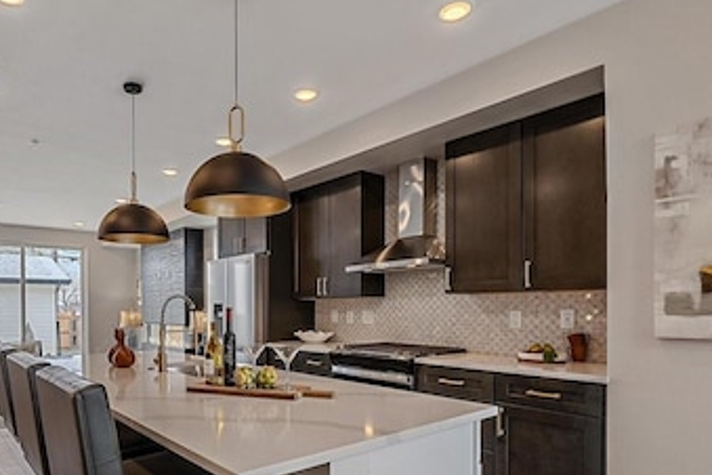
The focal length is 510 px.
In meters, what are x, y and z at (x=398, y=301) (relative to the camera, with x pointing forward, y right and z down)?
(4.37, 0.32, 0.57)

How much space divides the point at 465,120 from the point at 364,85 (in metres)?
0.65

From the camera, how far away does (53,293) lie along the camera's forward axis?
7732mm

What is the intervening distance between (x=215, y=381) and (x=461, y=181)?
2.19 m

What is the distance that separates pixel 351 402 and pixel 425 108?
2198 millimetres

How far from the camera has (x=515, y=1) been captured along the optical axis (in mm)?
2620

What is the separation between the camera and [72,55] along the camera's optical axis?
2.73m

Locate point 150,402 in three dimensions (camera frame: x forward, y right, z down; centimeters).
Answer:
(170, -76, 60)

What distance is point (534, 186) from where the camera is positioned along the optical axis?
10.6 feet

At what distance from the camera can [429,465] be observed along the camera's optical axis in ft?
5.06

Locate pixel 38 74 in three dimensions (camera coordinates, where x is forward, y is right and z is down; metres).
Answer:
(2.89, -1.88, -0.95)

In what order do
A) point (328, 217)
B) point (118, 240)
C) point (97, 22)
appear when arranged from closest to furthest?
point (97, 22) < point (118, 240) < point (328, 217)

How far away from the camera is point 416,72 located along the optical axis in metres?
3.26

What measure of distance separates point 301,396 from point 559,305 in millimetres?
2092

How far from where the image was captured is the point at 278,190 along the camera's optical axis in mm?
2072

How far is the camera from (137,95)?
325cm

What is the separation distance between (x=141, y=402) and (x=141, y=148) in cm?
308

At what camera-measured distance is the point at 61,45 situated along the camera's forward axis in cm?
262

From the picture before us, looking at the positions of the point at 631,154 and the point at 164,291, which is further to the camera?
the point at 164,291

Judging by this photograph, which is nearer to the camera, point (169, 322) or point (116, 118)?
point (116, 118)

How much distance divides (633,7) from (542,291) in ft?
4.66

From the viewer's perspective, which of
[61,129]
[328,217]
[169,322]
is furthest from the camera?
[169,322]

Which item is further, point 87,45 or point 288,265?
point 288,265
